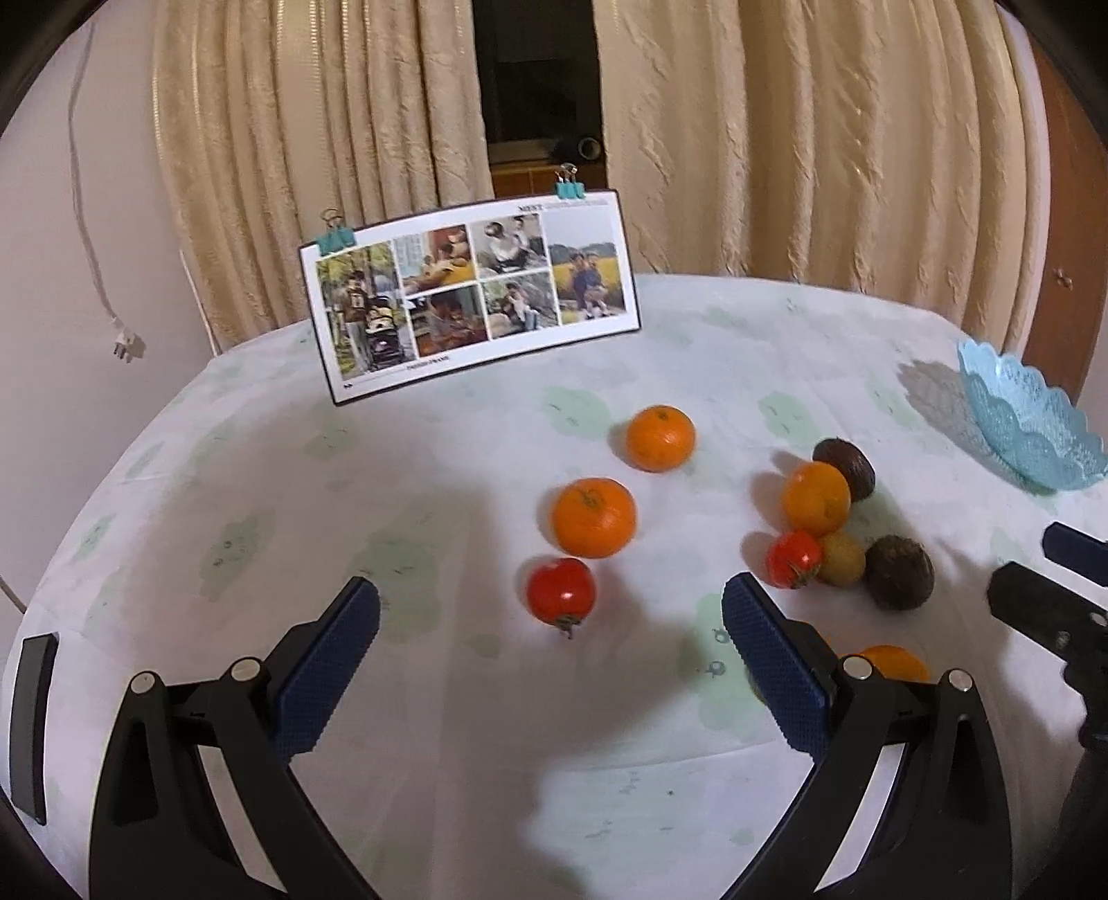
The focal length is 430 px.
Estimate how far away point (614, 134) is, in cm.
50.0
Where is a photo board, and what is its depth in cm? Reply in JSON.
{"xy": [471, 298], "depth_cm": 34.4}
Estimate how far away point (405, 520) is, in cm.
22.5
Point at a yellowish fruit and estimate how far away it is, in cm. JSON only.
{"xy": [843, 558], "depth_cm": 15.7}
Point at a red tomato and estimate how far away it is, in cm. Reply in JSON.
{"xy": [561, 592], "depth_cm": 15.9}
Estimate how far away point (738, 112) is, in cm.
42.9
